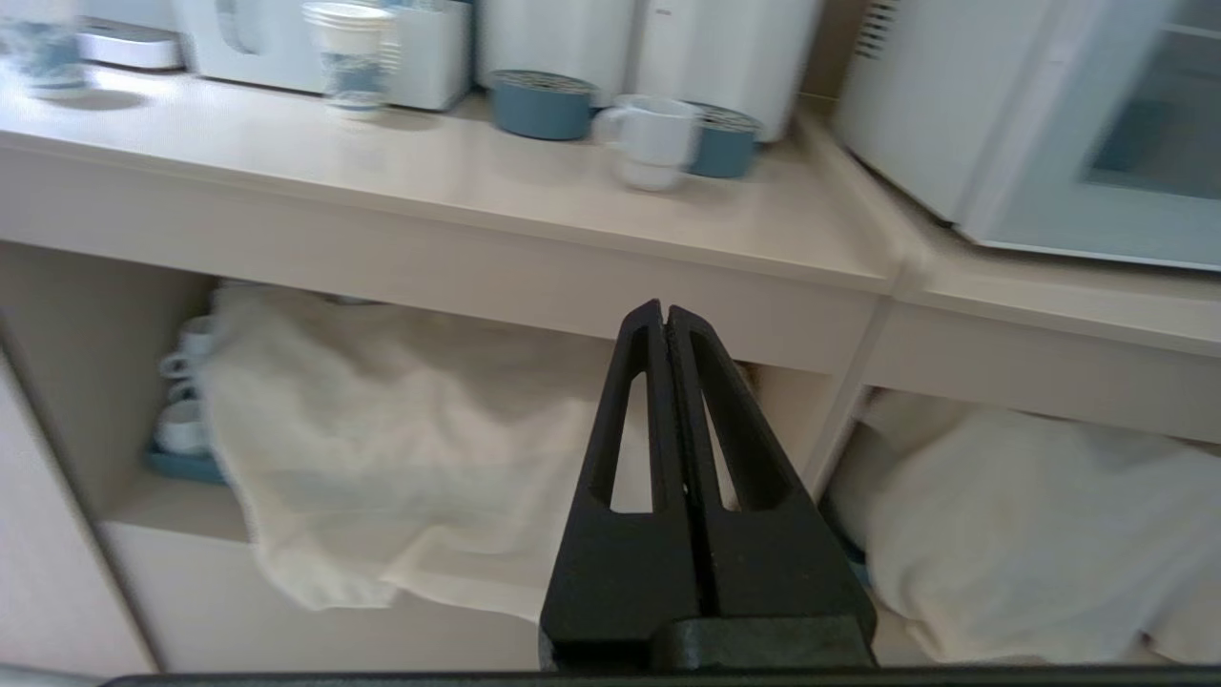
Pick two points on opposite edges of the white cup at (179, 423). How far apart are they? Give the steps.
Actual span ≈ 6.8 cm
Edges: (176, 402), (184, 453)
Apparent span = √((184 - 176)² + (453 - 402)²) = 52 px
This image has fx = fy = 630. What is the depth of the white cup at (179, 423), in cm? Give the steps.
Depth = focal length × actual span / apparent span = 630 × 6.8 / 52 = 82.4 cm
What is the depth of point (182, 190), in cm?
50.5
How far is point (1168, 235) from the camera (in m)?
0.588
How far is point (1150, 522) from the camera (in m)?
0.749
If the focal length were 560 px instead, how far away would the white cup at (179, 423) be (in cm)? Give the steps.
Depth = focal length × actual span / apparent span = 560 × 6.8 / 52 = 73.2 cm
